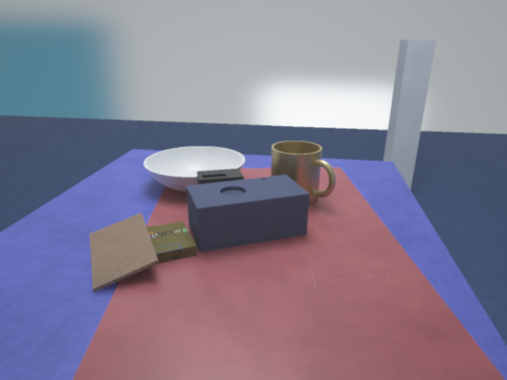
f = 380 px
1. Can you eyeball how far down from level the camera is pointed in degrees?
22
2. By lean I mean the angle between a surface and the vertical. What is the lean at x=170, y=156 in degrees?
31
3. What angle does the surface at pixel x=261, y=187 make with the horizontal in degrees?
0
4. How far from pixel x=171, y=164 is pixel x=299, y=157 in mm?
271
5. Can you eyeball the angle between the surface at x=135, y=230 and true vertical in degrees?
75
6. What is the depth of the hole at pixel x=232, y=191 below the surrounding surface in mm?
6
